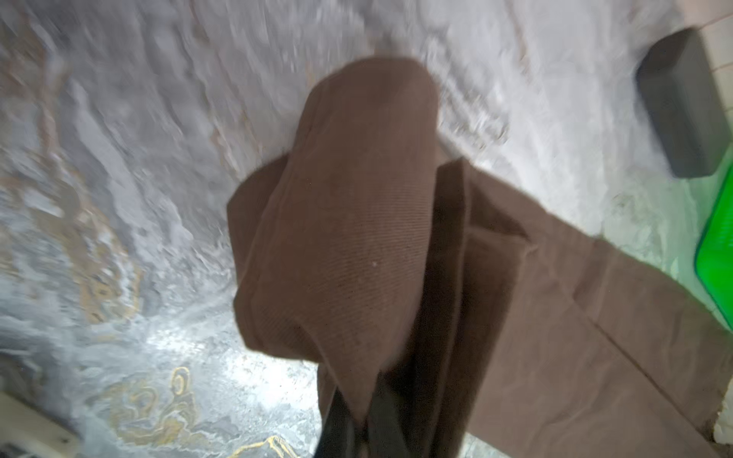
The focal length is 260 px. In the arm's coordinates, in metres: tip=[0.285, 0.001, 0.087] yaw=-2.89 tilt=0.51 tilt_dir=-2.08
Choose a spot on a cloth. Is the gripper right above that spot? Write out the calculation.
Cloth: pixel (556, 363)
Where the gripper would land: (308, 301)
Error right in the picture ≈ 0.249 m
Error up in the picture ≈ -0.090 m
Picture right, in the arm's axes = (cos(yaw), sin(yaw)) = (cos(-2.89), sin(-2.89)) = (-0.969, -0.249)
Picture up, in the arm's axes = (-sin(yaw), cos(yaw)) = (0.249, -0.969)
Move = error right × picture right + error up × picture up = 0.249 × (-0.969, -0.249) + (-0.090) × (0.249, -0.969) = (-0.264, 0.025) m
New position = tip + move = (0.285, 0.001) + (-0.264, 0.025) = (0.021, 0.026) m
Length of the move = √((-0.264)² + 0.025²) = 0.265 m
Lined up (within 0.02 m)? 0.265 ≥ 0.02, so no
